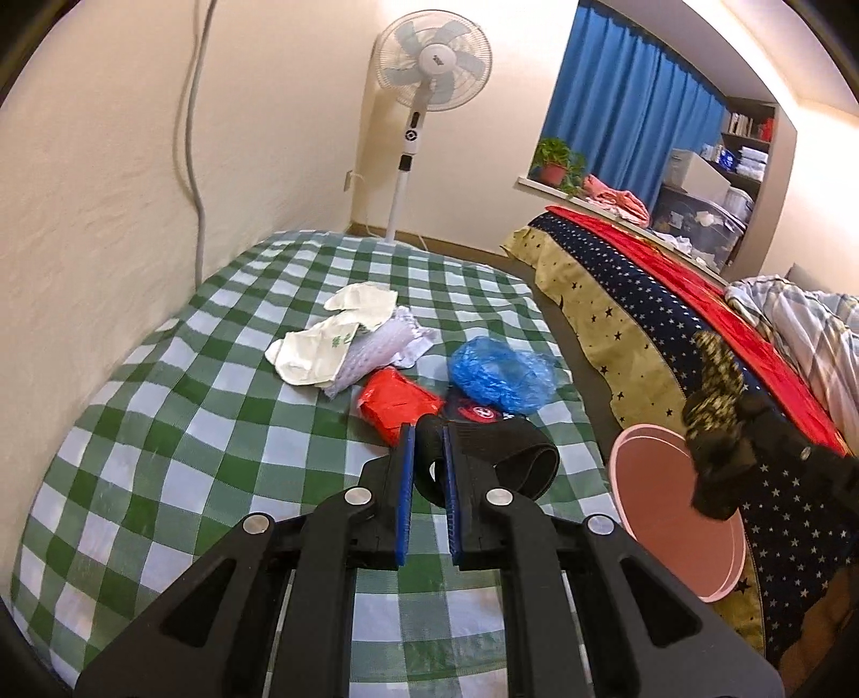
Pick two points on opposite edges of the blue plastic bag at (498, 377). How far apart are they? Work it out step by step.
Actual span: about 11.0 cm
Opposite edges: (448, 359), (552, 397)
Apparent span = sqrt((552 - 448)^2 + (397 - 359)^2) = 111 px
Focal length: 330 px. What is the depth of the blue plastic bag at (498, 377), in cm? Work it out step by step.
Depth = focal length * actual span / apparent span = 330 * 11.0 / 111 = 32.7 cm
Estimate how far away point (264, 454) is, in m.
0.203
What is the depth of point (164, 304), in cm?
27.4
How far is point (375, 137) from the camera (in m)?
1.263
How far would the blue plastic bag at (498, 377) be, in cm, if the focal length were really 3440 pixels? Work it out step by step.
Depth = focal length * actual span / apparent span = 3440 * 11.0 / 111 = 340.9 cm
